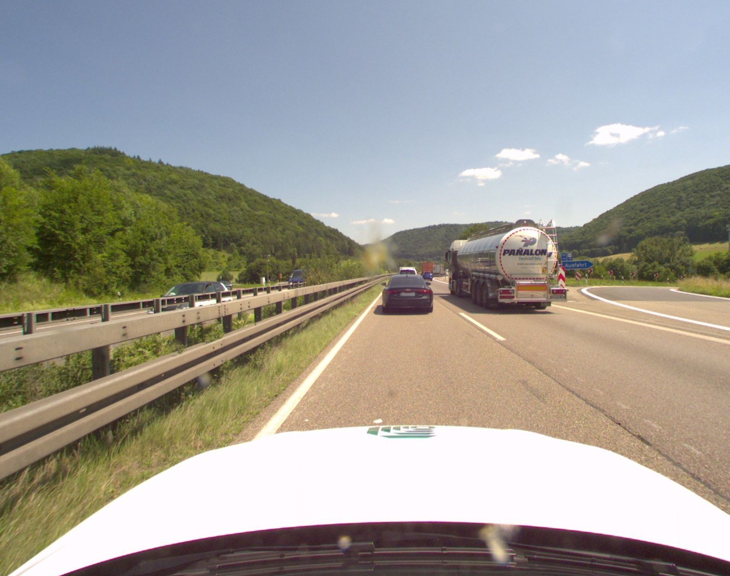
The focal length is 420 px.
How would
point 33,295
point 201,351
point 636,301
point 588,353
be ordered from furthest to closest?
point 33,295
point 636,301
point 588,353
point 201,351

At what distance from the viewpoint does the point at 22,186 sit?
108ft

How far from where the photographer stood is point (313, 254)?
22.4 metres

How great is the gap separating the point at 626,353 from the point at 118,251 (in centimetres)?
3895

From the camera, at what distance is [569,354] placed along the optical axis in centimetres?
716

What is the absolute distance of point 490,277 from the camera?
18.0 m

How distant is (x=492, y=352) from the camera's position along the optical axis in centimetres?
750

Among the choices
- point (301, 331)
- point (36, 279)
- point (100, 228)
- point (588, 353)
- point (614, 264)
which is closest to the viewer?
point (588, 353)

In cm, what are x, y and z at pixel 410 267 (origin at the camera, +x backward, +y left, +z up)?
(-3322, -382, 162)

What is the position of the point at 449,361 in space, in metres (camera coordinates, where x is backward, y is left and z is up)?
(-6.95, -1.45, -1.21)

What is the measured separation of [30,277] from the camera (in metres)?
32.6

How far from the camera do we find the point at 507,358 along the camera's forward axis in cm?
710

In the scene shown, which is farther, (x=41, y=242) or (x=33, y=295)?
(x=41, y=242)

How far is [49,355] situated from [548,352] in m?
6.96

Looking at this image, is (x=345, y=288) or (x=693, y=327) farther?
(x=345, y=288)

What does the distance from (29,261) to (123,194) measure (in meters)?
12.6

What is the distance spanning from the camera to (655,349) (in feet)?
24.4

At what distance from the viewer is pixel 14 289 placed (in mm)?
29900

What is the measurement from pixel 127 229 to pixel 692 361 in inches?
1757

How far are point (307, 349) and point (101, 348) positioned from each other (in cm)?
437

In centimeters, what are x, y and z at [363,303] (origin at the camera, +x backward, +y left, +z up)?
(-1932, -4, -67)

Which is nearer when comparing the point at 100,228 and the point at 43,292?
the point at 43,292

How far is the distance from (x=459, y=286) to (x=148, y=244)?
31249mm
